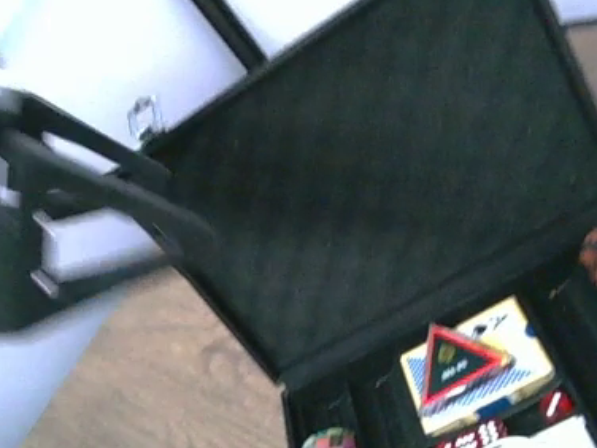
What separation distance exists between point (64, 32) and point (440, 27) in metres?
0.559

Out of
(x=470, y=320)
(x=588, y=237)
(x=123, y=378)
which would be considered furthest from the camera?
(x=123, y=378)

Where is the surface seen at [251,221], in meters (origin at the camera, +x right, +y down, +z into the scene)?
(-0.032, -0.001, 0.438)

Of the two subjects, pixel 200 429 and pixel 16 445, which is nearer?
pixel 200 429

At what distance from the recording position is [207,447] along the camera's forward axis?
0.536 meters

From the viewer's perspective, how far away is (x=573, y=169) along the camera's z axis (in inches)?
16.12

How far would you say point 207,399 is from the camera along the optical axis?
0.574 meters

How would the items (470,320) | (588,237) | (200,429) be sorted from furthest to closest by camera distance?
(200,429)
(470,320)
(588,237)

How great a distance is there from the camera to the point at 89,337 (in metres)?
0.830

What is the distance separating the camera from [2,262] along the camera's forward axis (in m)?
0.204

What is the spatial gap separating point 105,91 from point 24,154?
663mm

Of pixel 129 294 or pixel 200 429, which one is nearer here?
pixel 200 429

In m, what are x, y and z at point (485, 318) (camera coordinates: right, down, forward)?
(0.130, 0.066, 0.421)

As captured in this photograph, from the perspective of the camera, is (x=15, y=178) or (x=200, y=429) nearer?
(x=15, y=178)

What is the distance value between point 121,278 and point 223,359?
0.379 m

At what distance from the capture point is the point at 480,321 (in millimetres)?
422

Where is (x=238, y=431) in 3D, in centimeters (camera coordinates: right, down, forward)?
(-5.2, 18.0, 52.5)

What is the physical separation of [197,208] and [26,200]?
0.772 ft

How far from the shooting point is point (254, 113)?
1.344ft

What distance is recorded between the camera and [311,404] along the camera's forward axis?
47.4 centimetres

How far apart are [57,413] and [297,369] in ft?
1.220

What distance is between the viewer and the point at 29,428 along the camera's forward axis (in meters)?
0.779

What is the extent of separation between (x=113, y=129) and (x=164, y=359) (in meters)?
0.341
